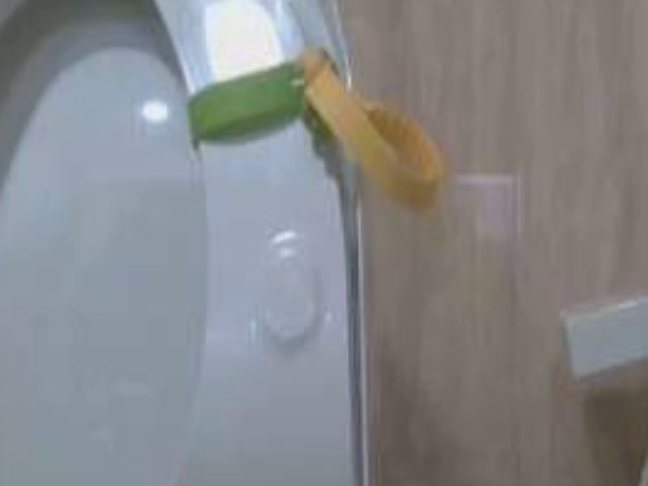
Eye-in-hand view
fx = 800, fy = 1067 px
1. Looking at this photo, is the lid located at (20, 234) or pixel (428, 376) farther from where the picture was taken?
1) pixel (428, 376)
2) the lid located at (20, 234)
1
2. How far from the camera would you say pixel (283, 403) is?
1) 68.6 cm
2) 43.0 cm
2
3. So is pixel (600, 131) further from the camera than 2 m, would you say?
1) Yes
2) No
2
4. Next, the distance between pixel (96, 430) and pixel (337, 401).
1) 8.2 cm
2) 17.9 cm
2
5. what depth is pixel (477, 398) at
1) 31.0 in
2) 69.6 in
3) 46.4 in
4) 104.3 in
1
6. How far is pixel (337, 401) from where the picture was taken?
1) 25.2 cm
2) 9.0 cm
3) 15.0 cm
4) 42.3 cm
4
